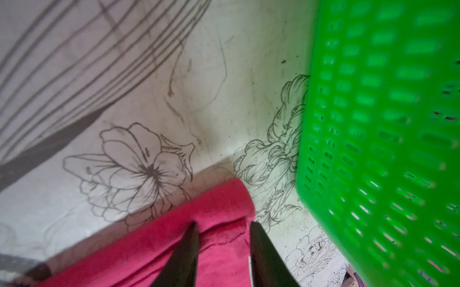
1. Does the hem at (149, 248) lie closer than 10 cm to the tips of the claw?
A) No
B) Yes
B
